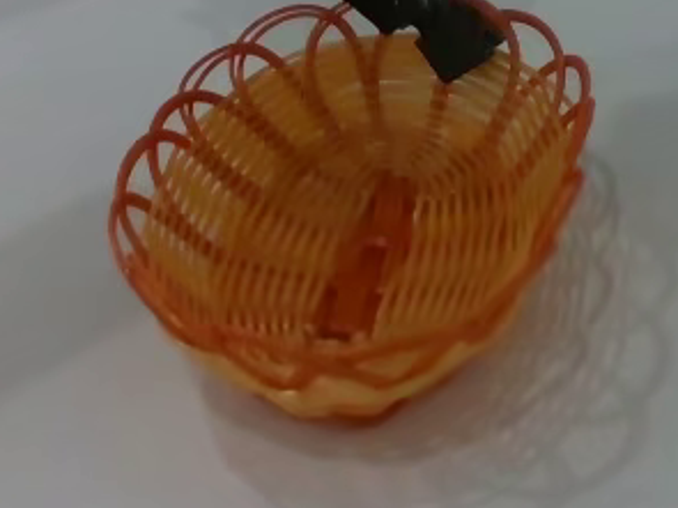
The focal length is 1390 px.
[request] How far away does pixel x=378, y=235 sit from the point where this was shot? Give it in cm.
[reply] 39.2
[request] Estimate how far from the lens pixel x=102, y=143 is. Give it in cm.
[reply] 48.0
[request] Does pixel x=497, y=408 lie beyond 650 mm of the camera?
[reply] no
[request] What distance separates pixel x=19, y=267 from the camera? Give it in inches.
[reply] 16.7
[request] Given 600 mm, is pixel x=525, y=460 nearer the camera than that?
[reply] yes
